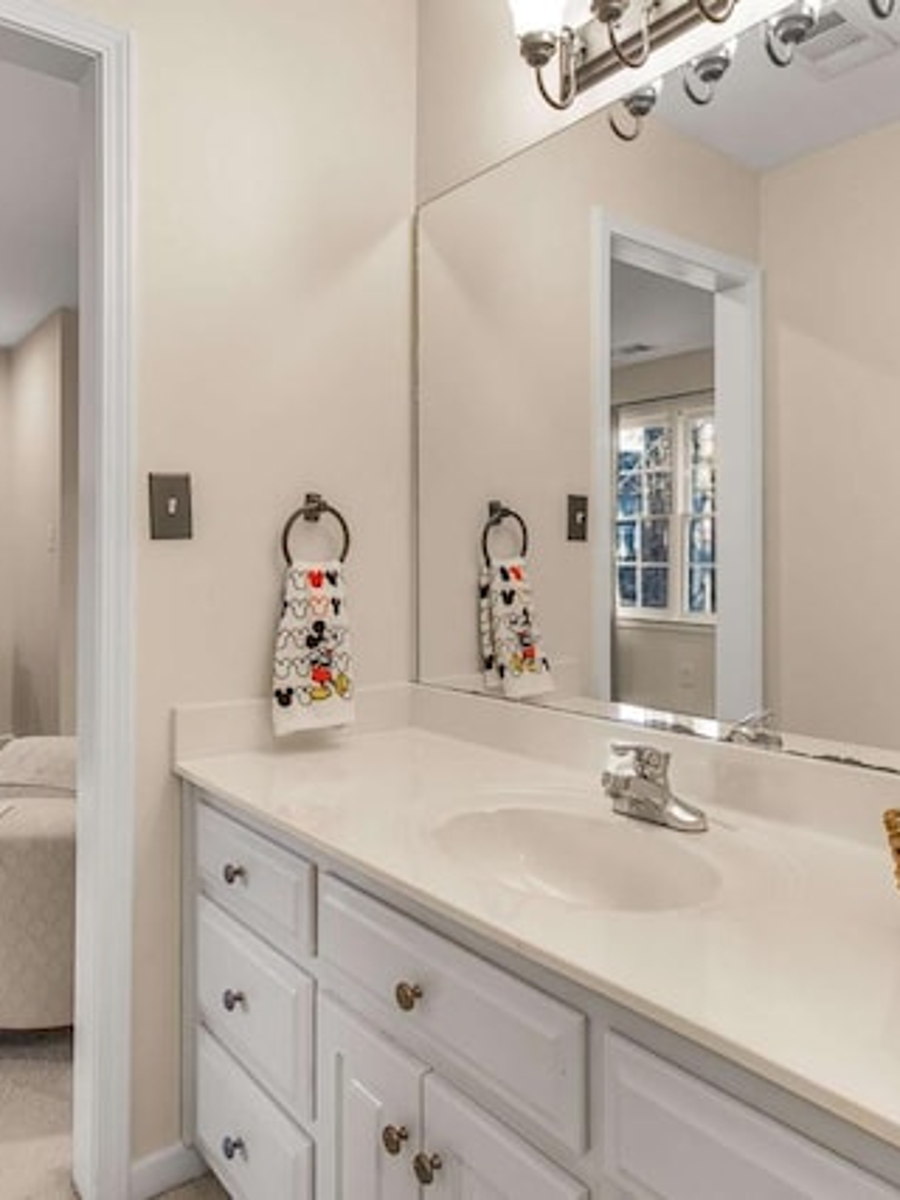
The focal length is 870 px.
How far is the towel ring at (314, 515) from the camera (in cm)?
185.4
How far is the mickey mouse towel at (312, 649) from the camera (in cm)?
179.5
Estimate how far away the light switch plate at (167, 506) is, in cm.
166.1
